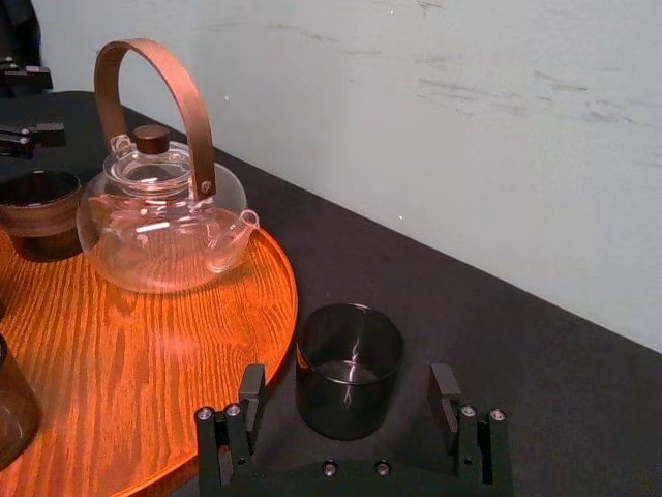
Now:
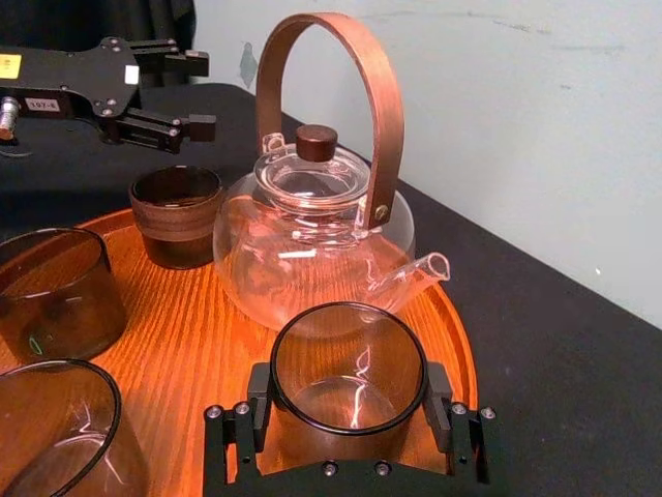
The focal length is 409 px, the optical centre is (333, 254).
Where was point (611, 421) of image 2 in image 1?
[395, 313]
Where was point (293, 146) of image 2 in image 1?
[135, 144]
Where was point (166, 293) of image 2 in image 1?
[41, 281]
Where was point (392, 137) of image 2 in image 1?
[200, 129]
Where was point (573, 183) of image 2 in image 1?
[372, 153]
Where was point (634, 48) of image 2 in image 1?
[386, 52]
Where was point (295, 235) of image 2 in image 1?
[146, 213]
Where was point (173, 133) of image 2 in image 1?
[23, 141]
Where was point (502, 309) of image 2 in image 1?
[328, 253]
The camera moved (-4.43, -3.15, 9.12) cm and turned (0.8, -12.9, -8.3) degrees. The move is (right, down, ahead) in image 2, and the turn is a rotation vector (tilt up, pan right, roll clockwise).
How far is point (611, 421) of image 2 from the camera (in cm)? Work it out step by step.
In image 1: (395, 313)
Lens distortion: small
Corrected for the turn = (395, 313) rotated by (-0.8, 12.9, 8.3) degrees = (484, 338)
Parallax in x = 484 − 611 = -127 px
Pixels from centre = 484 − 333 = 151 px
Depth = (focal length × move right − pixels from centre × move ahead) / parallax = (409 × (-4.43) − 151 × 9.12) / (-127) = (-1811.87 − 1377.12) / (-127) = -3188.99 / (-127) = 25.1 cm
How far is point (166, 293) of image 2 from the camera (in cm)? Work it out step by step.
In image 1: (41, 281)
Lens distortion: small
Corrected for the turn = (41, 281) rotated by (-0.8, 12.9, 8.3) degrees = (161, 252)
Parallax in y = 252 − 293 = -41 px
Pixels from centre = 252 − 254 = -2 px
Depth = (focal length × move down − pixels from centre × move ahead) / parallax = (409 × (-3.15) − (-2) × 9.12) / (-41) = (-1288.35 − (-18.24)) / (-41) = -1270.11 / (-41) = 31.0 cm
